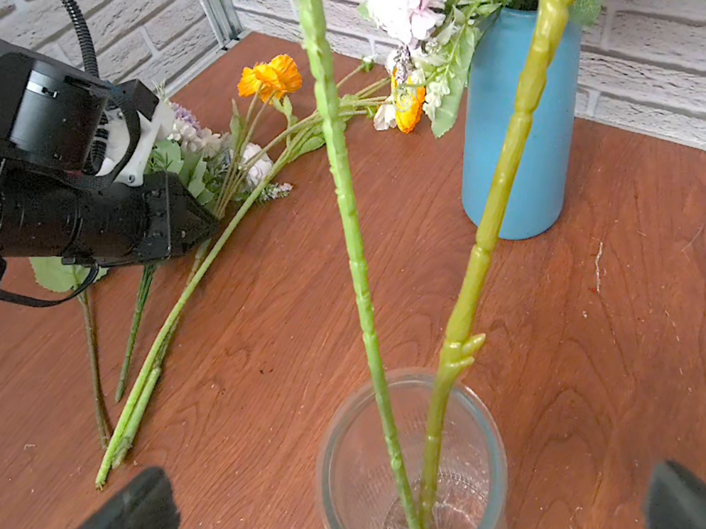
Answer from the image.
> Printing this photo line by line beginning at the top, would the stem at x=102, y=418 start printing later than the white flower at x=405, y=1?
Yes
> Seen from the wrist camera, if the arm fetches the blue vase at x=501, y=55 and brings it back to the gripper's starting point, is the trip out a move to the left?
No
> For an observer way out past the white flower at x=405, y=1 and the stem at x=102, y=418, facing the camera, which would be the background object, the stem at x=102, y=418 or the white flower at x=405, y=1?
The white flower
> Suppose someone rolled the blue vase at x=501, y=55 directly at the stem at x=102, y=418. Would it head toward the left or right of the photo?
Left
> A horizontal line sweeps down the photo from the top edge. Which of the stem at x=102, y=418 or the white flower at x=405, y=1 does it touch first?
The white flower
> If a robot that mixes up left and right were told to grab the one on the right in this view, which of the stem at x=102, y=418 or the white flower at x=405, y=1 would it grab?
The stem
